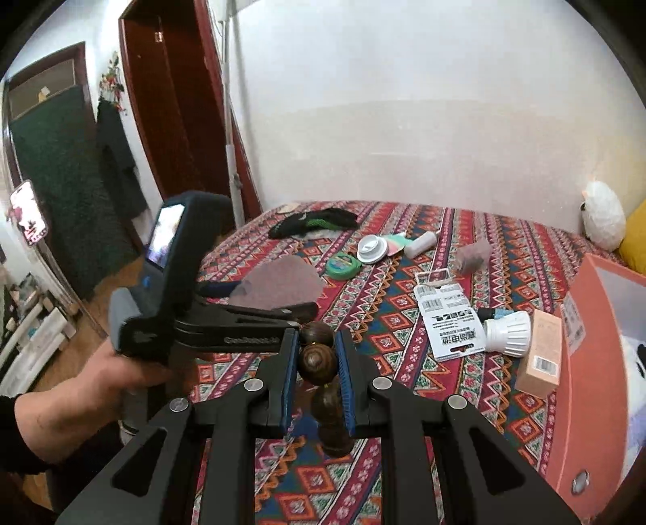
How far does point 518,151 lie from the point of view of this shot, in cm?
51.9

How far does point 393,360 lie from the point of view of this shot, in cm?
33.8

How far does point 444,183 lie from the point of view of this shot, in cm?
67.4

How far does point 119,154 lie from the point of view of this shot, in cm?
167.3

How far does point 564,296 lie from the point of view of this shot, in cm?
34.3

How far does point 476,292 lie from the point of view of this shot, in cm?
40.1

